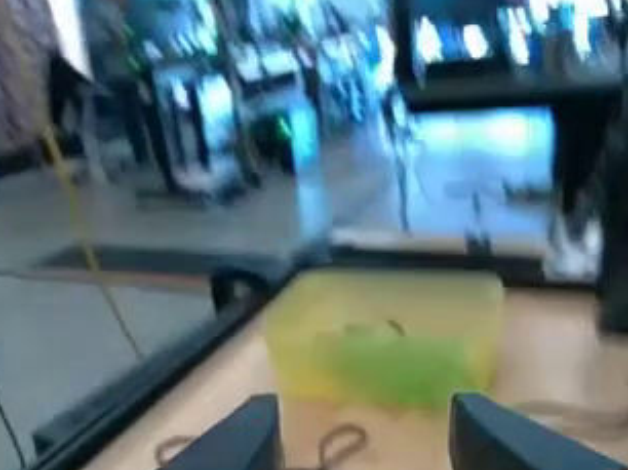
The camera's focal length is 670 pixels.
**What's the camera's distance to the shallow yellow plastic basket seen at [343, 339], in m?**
0.515 m.

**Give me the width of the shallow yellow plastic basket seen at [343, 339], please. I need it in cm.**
18.0 cm.

